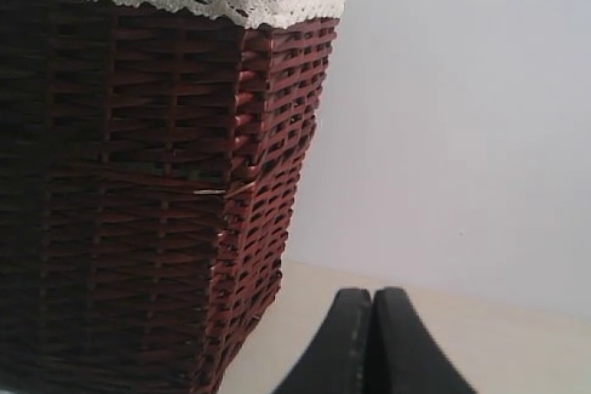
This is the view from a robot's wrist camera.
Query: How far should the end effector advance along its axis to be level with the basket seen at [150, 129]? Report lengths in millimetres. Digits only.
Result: 260
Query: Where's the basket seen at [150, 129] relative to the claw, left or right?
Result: left
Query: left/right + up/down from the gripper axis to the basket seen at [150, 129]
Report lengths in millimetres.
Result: left 133, down 38
